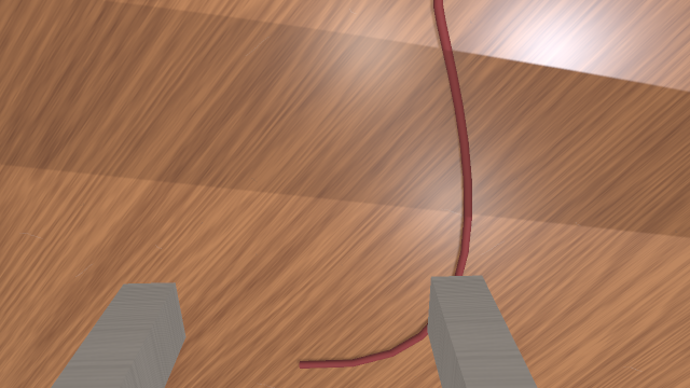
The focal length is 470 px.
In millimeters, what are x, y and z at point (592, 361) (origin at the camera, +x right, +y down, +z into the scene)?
(175, 119, 336)

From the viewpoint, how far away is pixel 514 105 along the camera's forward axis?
0.873ft

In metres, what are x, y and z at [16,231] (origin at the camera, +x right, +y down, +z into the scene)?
(-0.207, 0.023, 0.299)

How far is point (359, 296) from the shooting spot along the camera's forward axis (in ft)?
1.038

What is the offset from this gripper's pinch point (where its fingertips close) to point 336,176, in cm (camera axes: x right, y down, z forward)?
(0.6, -4.0, 16.0)

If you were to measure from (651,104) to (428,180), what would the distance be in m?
0.130

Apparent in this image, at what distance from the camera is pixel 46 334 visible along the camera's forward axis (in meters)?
0.330

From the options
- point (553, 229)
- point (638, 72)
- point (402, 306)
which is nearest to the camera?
point (638, 72)

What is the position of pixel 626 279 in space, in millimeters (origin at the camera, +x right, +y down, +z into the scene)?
(184, 56, 310)

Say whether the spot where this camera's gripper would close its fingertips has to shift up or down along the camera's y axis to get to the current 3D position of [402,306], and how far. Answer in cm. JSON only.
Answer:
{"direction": "down", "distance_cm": 4.6}

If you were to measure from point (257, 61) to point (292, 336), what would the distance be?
7.31 inches

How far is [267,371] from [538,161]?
0.763ft

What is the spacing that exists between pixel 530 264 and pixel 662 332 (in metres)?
0.112

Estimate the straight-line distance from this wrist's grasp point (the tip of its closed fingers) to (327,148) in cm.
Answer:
16.3

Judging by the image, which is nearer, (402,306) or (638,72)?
(638,72)

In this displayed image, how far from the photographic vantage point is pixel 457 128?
10.58 inches

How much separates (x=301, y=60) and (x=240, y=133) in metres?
0.054

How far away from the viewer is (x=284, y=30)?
252 millimetres

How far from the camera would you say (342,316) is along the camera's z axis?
1.058ft

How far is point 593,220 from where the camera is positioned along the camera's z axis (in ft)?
0.962

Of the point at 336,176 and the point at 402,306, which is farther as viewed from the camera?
the point at 402,306

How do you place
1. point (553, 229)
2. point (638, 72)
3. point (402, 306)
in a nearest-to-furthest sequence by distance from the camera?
1. point (638, 72)
2. point (553, 229)
3. point (402, 306)

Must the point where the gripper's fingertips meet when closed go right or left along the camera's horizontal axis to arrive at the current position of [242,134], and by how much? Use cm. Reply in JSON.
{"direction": "left", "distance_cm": 4.9}

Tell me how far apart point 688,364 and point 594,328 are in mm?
79

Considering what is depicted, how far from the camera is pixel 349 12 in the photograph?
0.248m

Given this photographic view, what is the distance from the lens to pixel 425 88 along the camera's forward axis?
26.3cm
